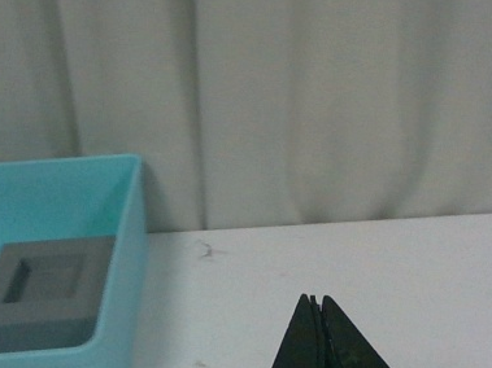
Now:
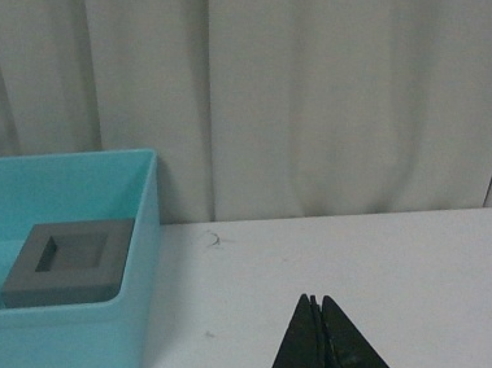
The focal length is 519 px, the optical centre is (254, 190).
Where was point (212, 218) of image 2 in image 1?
[203, 226]
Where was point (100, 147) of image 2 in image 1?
[79, 151]
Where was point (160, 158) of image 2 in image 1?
[145, 164]
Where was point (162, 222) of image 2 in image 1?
[149, 233]
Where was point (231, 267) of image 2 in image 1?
[224, 283]
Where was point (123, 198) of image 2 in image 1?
[106, 207]
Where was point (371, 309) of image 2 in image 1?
[378, 331]
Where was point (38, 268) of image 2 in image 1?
[6, 299]
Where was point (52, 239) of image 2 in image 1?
[23, 261]
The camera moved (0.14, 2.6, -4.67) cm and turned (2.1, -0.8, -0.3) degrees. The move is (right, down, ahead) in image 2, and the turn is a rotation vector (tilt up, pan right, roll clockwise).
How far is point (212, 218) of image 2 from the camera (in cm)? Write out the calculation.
Match in image 1: (203, 226)
Lens distortion: small
Without the rotation = (203, 226) rotated by (-2.1, 0.8, 0.3) degrees = (210, 245)
Shift in y = 245 − 218 = 27 px
Pixels from centre = 245 − 190 = 55 px
Depth = (focal length × move down − pixels from centre × move ahead) / shift = (519 × 2.6 − 55 × (-4.67)) / 27 = (1349.4 − (-256.85)) / 27 = 1606.25 / 27 = 59.5 cm
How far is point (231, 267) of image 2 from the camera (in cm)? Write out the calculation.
Match in image 1: (224, 283)
Lens distortion: small
Without the rotation = (224, 283) rotated by (-2.1, 0.8, 0.3) degrees = (231, 303)
Shift in y = 303 − 267 = 36 px
Pixels from centre = 303 − 190 = 113 px
Depth = (focal length × move down − pixels from centre × move ahead) / shift = (519 × 2.6 − 113 × (-4.67)) / 36 = (1349.4 − (-527.71)) / 36 = 1877.11 / 36 = 52.1 cm
